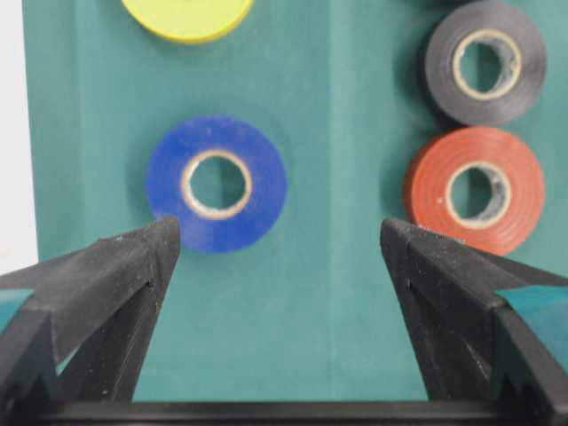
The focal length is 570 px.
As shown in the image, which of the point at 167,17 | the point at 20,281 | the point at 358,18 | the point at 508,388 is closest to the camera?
the point at 508,388

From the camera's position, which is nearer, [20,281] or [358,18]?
[20,281]

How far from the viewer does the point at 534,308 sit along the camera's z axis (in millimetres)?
92

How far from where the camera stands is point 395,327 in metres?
0.333

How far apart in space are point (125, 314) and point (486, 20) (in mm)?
253

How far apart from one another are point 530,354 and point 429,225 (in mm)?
229

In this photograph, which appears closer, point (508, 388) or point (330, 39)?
point (508, 388)

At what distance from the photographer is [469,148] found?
30.6 centimetres

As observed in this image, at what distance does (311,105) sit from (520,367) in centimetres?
24.7

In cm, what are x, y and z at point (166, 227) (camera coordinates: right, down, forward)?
(-2.9, 0.5, 15.2)

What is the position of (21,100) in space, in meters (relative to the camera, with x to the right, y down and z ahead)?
(-0.121, -0.052, 0.270)

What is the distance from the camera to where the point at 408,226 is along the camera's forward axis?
0.147 m

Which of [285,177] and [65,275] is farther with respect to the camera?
[285,177]

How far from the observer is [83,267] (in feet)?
0.386

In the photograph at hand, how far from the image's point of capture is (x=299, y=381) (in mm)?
334

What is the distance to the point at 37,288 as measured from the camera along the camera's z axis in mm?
104

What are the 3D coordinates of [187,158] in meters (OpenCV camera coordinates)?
(-0.047, -0.027, 0.303)

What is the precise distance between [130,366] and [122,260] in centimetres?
2.7

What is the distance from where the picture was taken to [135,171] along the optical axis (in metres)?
0.317

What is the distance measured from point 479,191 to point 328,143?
0.303 ft

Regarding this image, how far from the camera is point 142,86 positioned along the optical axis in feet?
1.026

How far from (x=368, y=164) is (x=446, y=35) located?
8.0cm

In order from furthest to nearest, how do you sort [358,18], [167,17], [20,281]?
[358,18] → [167,17] → [20,281]
